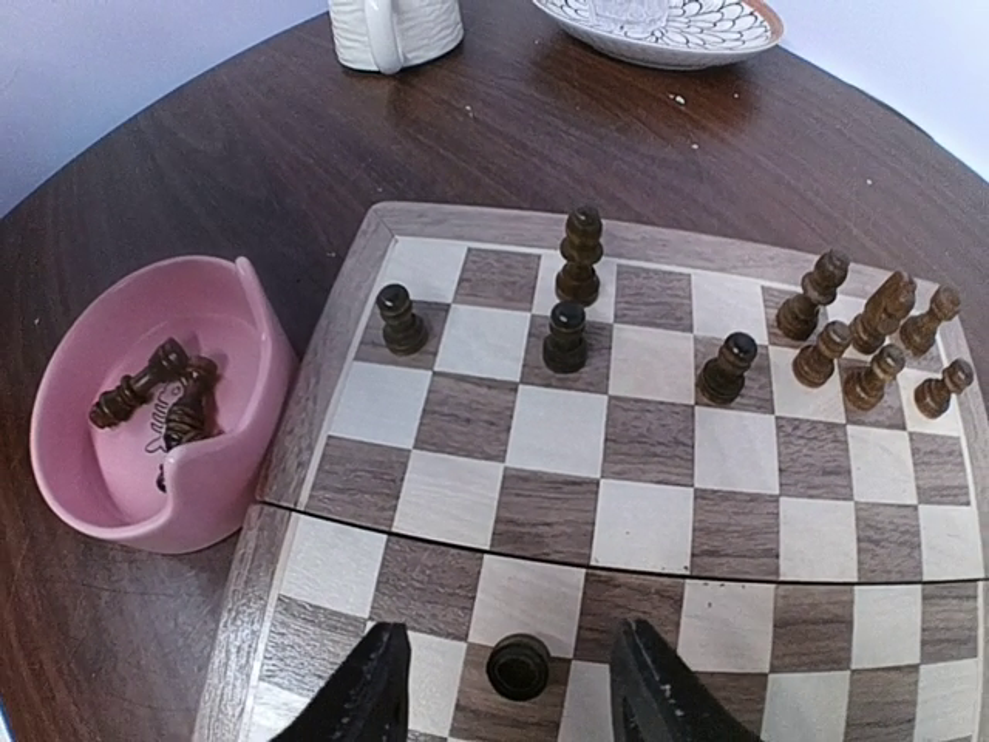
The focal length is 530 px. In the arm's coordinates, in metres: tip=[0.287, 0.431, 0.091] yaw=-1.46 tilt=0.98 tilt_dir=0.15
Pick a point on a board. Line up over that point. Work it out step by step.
Board: at (812, 517)
Spot straight below the gripper: (519, 652)
Error right in the picture ≈ 0.098 m
Error up in the picture ≈ 0.032 m
Picture right, in the arm's axes = (cos(yaw), sin(yaw)) = (cos(-1.46), sin(-1.46)) = (0.111, -0.994)
Picture up, in the arm's axes = (-sin(yaw), cos(yaw)) = (0.994, 0.111)
Move = error right · picture right + error up · picture up = 0.098 · (0.111, -0.994) + 0.032 · (0.994, 0.111) = (0.043, -0.094) m
Target = tip + move = (0.287, 0.431) + (0.043, -0.094) = (0.330, 0.337) m
Distance to move = √(0.043² + (-0.094)²) = 0.103 m
Lined up to begin with (within 0.02 m)? 0.103 ≥ 0.02, so no
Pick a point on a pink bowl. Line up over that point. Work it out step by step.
Pink bowl: at (207, 302)
Spot straight below the gripper: (519, 652)
Error right in the picture ≈ -0.141 m
Error up in the picture ≈ 0.139 m
Picture right, in the arm's axes = (cos(yaw), sin(yaw)) = (cos(-1.46), sin(-1.46)) = (0.111, -0.994)
Picture up, in the arm's axes = (-sin(yaw), cos(yaw)) = (0.994, 0.111)
Move = error right · picture right + error up · picture up = -0.141 · (0.111, -0.994) + 0.139 · (0.994, 0.111) = (0.123, 0.156) m
Target = tip + move = (0.287, 0.431) + (0.123, 0.156) = (0.410, 0.587) m
Distance to move = √(0.123² + 0.156²) = 0.199 m
Lined up to begin with (within 0.02 m)? 0.199 ≥ 0.02, so no
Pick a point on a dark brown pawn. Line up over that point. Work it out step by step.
Dark brown pawn: at (118, 402)
Spot straight below the gripper: (519, 652)
Error right in the picture ≈ -0.174 m
Error up in the picture ≈ 0.085 m
Picture right, in the arm's axes = (cos(yaw), sin(yaw)) = (cos(-1.46), sin(-1.46)) = (0.111, -0.994)
Picture up, in the arm's axes = (-sin(yaw), cos(yaw)) = (0.994, 0.111)
Move = error right · picture right + error up · picture up = -0.174 · (0.111, -0.994) + 0.085 · (0.994, 0.111) = (0.065, 0.182) m
Target = tip + move = (0.287, 0.431) + (0.065, 0.182) = (0.352, 0.613) m
Distance to move = √(0.065² + 0.182²) = 0.193 m
Lined up to begin with (within 0.02 m)? 0.193 ≥ 0.02, so no
